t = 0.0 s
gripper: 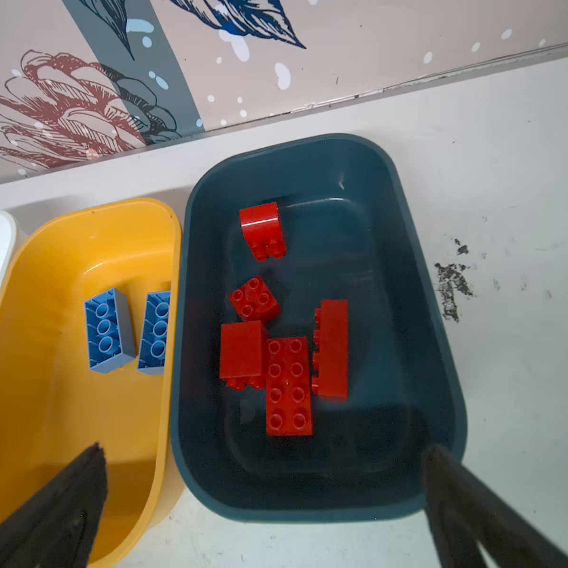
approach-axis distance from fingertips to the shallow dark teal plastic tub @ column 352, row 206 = 228 millimetres.
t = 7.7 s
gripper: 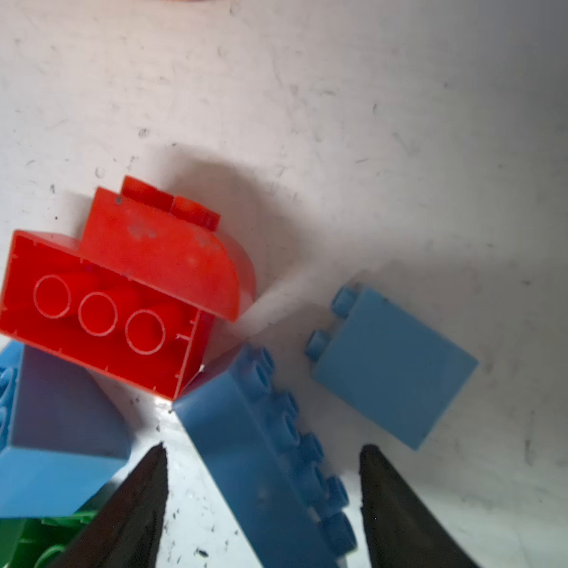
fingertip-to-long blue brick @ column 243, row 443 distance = 11 millimetres.
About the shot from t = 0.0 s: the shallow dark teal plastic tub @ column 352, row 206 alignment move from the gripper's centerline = 84 millimetres right, 12 millimetres up.
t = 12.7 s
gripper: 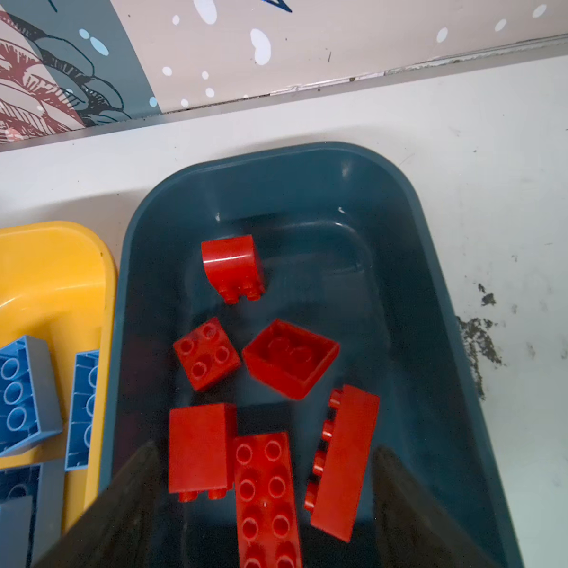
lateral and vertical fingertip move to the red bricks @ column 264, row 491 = 1 millimetre right, 82 millimetres down.
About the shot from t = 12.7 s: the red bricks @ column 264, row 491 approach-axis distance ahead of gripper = 42 millimetres.
